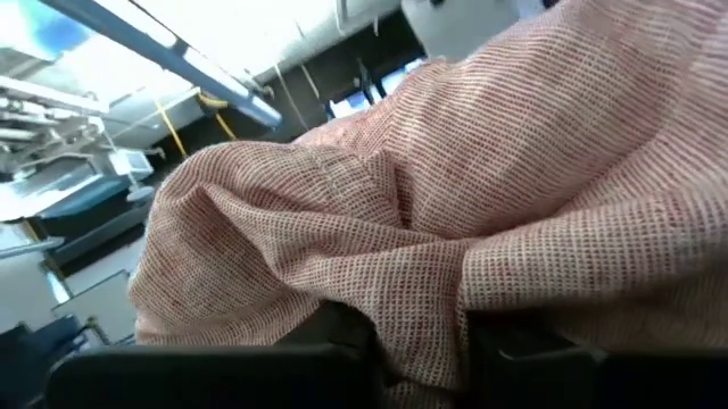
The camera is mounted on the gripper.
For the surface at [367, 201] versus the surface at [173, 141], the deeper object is the surface at [173, 141].
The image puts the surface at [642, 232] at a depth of 6 cm.
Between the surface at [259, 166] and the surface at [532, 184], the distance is 6 cm.
